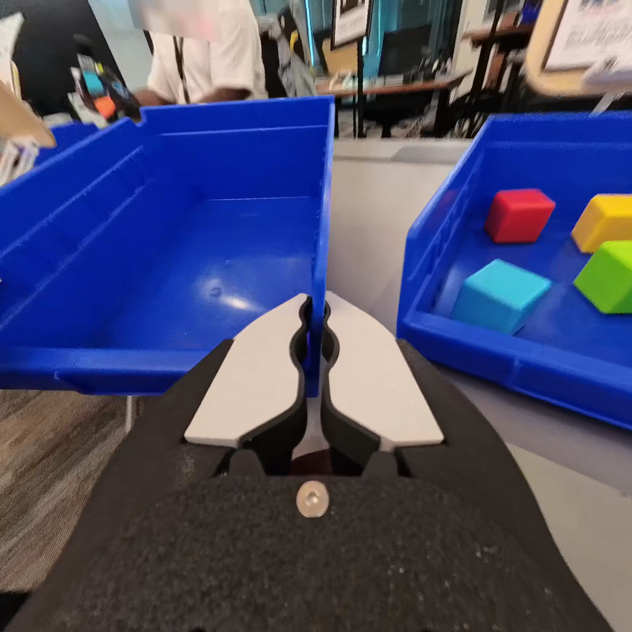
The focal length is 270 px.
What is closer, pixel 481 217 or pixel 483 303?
pixel 483 303

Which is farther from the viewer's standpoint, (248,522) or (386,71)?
(386,71)

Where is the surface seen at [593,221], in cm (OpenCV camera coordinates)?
(26.5, -9.1, 25.3)

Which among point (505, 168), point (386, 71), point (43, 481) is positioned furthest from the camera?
point (386, 71)

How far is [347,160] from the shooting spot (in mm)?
597

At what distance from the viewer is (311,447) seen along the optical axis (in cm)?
16.6

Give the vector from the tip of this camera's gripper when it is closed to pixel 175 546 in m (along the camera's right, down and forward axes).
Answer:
(-0.022, 0.047, -0.100)

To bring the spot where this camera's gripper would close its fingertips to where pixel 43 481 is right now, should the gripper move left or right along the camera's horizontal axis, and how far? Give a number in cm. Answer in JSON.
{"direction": "left", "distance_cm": 89.0}

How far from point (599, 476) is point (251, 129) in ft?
1.310

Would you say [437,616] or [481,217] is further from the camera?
[481,217]

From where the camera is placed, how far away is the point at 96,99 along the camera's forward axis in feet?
2.887

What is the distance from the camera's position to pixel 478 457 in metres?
0.060

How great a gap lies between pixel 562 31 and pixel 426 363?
45.2cm

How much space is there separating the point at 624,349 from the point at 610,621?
163 mm

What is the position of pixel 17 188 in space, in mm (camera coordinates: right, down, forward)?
(-199, -85, 177)

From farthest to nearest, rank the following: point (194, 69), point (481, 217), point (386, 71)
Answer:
point (386, 71)
point (194, 69)
point (481, 217)

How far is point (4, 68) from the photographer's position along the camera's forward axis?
1.276m

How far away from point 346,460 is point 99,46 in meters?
4.327

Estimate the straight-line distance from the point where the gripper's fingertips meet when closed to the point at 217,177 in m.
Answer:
0.283

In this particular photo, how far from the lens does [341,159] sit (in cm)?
60.8

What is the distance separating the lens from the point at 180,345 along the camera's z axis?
20.9cm

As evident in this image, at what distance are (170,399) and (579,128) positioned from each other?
1.362 ft

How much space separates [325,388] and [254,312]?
16.2 cm

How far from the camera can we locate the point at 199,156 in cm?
31.8

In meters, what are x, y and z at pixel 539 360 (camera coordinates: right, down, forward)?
(0.113, 0.023, 0.134)

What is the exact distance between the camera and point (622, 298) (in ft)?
0.637

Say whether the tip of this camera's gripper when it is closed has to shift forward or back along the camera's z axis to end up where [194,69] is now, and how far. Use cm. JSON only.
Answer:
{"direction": "forward", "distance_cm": 79.8}
